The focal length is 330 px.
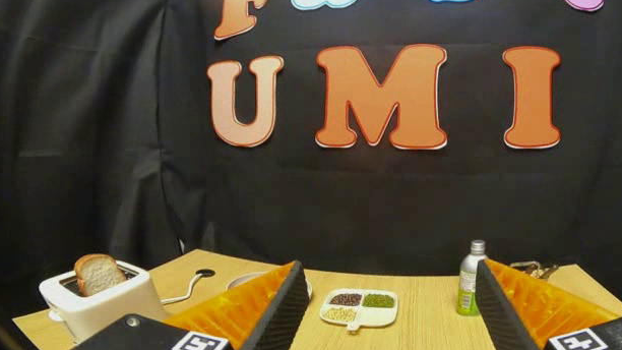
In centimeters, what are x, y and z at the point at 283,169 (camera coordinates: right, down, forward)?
(-8.8, -1.8, 103.9)

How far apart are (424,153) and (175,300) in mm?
768

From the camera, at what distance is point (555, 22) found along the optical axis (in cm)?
65.5

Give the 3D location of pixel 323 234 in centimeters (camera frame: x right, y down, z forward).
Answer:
(3.2, 20.8, 100.9)

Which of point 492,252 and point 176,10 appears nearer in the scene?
point 492,252

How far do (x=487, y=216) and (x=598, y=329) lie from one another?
841 mm

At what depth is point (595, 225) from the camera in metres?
0.681

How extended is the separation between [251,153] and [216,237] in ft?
1.433

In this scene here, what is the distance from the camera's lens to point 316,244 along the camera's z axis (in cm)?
102.6

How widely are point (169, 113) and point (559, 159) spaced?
4.442 ft

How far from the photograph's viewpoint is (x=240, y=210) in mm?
1145

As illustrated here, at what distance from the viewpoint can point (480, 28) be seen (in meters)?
0.749

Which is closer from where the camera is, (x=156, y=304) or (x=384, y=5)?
(x=156, y=304)

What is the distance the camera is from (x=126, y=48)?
1.120m

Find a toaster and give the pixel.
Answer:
(104,299)

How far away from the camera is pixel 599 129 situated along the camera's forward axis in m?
0.649

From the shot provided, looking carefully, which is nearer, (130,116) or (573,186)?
(573,186)

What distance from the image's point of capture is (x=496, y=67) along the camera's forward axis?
739 millimetres
